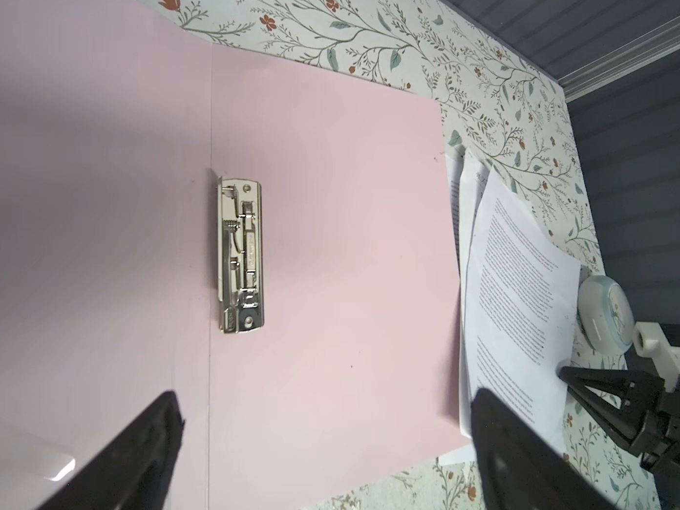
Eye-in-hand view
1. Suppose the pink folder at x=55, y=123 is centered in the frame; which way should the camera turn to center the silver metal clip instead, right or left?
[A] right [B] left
[A]
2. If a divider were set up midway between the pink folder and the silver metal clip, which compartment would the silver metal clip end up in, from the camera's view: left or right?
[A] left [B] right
[B]
